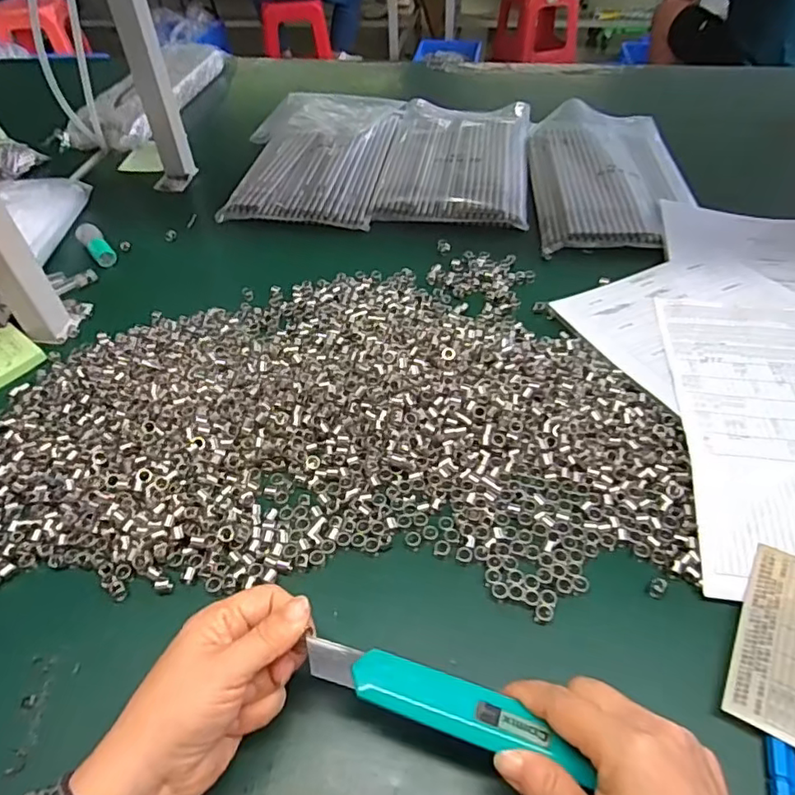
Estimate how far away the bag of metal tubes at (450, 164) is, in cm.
76.2
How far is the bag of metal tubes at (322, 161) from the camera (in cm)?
77.2
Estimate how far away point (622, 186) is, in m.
0.708
